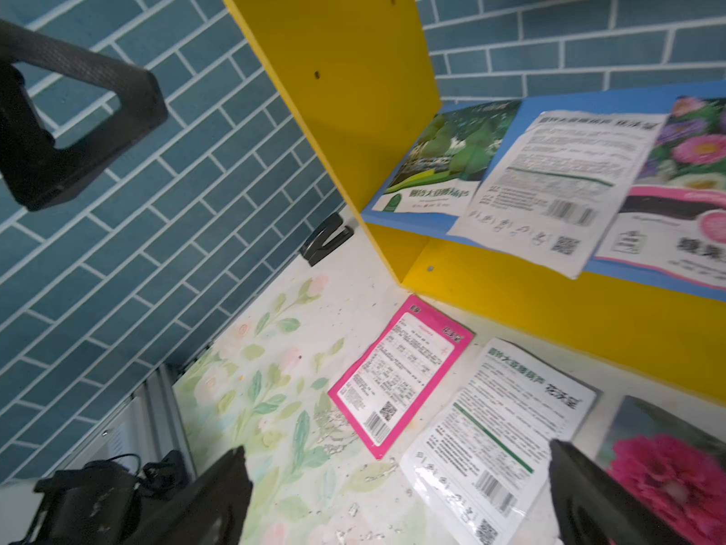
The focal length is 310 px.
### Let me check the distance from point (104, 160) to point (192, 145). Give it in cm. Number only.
47.0

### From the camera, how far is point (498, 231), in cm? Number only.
25.0

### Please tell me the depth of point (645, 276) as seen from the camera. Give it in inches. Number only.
7.2

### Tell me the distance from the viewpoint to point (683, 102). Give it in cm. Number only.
23.8

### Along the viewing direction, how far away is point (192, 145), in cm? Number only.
54.5

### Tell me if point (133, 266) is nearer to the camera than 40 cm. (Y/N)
N.

